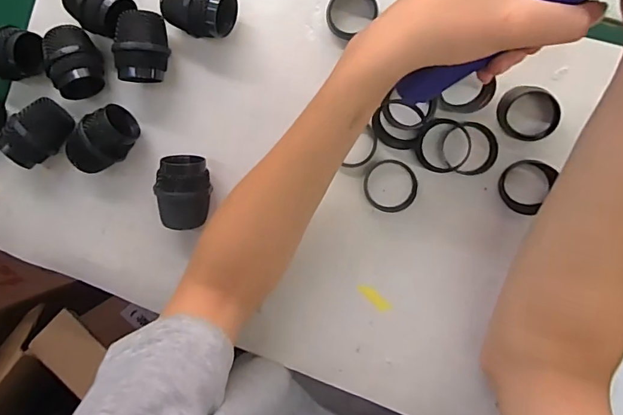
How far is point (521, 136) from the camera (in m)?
0.36
